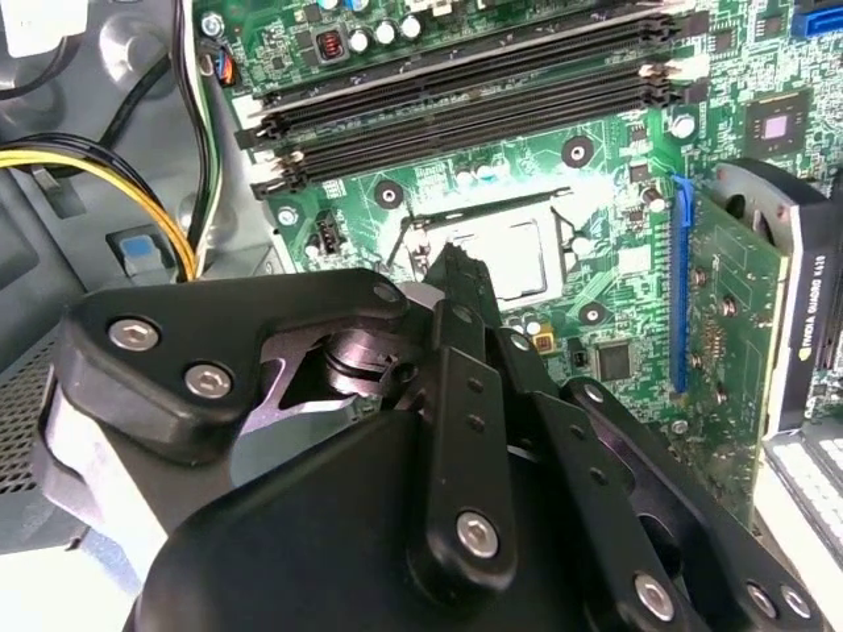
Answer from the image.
- the chip near (613, 356) compared to the white label near (36, 23), nearer: the white label
